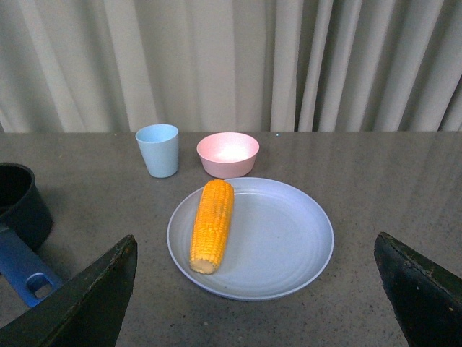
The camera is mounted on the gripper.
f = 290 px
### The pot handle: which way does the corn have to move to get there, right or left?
left

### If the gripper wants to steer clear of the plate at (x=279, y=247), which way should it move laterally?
left

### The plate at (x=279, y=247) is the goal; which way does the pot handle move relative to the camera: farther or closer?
farther

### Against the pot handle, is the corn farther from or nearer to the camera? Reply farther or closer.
farther

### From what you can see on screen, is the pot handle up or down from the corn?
down

